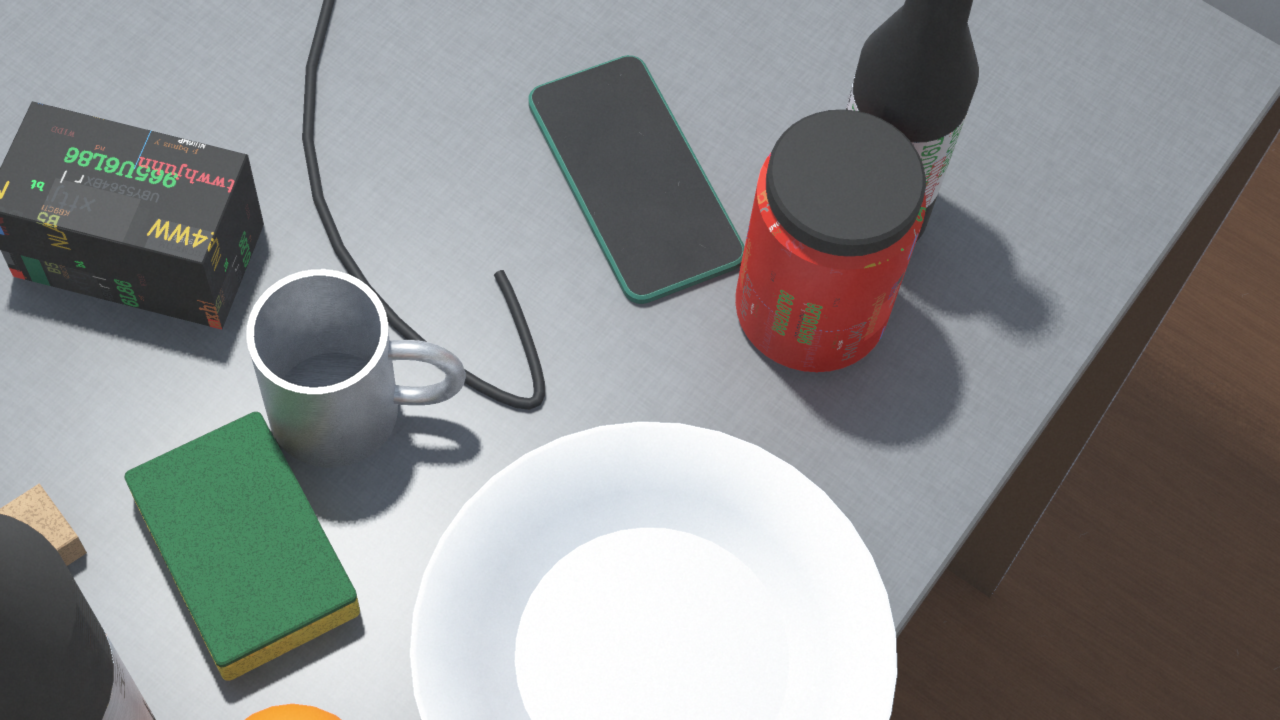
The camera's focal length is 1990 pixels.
**Question:** Please report the distance between the lens and the mug at (329, 350). Round it.
**Answer:** Approx. 41 inches

**Question:** If I'm looking through this camera, how far away is the jar at (829, 239)? Round it.
**Answer:** Approx. 37 inches

**Question:** Q: distance between the box at (127, 214) and the mug at (329, 350)? Round it.
**Answer:** Approx. 5 inches

**Question:** Depth estimate for pixel (686, 150), please. Round it.
**Answer:** Approx. 44 inches

**Question:** Is the phone at (636, 179) nearer than 70 inches to the camera or not? Return a boolean.
**Answer:** True

**Question:** depth of the box at (127, 214)
Round it.
**Answer:** Approx. 39 inches

**Question:** How do pixel (908, 665) and pixel (669, 631) compare, which is closer to the camera?
**Answer:** Pixel (669, 631)

